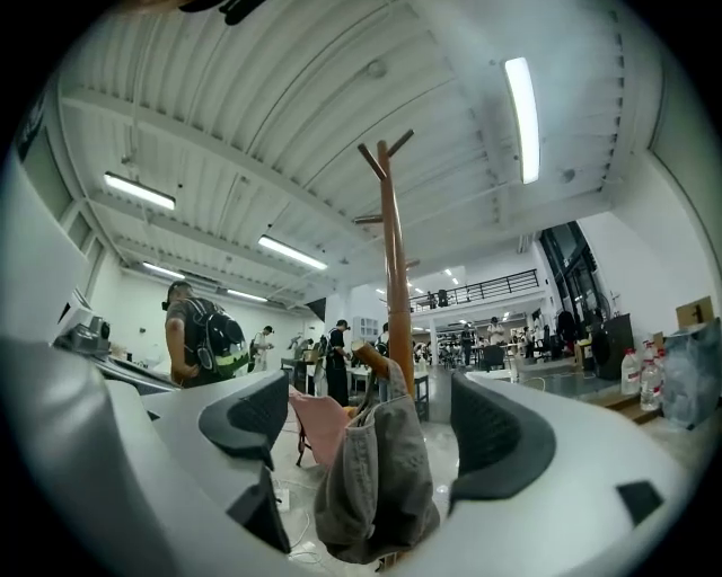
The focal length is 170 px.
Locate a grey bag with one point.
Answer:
(379, 478)

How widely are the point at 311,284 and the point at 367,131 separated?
12.911ft

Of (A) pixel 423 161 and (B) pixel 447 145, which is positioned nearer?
(B) pixel 447 145

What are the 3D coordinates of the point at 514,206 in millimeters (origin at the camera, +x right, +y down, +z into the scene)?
(2300, -1263, 1946)

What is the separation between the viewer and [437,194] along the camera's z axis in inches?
78.49

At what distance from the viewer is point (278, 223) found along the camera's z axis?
2.492 meters

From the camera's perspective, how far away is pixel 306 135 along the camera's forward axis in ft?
4.219

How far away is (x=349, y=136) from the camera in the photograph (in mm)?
1333

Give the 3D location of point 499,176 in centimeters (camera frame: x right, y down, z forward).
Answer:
(164.9, -138.5, 153.0)

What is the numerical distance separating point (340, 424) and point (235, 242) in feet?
11.740

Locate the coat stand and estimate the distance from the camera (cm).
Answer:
(395, 258), 26.1 cm

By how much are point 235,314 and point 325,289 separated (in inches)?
110.48

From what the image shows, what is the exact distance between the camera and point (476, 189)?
6.007 feet

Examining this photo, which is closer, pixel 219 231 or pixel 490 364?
pixel 219 231

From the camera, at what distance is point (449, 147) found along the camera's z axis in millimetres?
1368

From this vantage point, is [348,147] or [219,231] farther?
[219,231]

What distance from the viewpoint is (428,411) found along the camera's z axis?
7.841 ft

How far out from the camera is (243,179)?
1659 millimetres

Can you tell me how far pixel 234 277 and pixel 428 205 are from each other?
513.4cm
